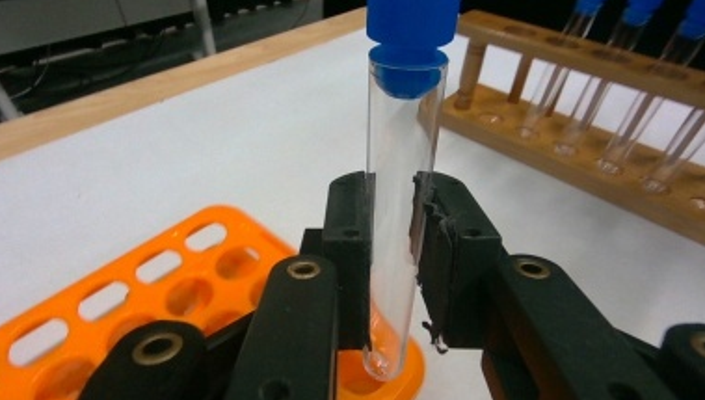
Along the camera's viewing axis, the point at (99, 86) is 162.4cm out.
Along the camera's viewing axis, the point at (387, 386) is 13.2cm out.
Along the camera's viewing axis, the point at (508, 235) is 24.8cm out.
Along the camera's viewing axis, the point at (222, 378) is 6.7cm out.
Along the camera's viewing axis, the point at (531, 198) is 27.5cm out.
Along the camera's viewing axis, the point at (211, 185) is 27.5cm out.
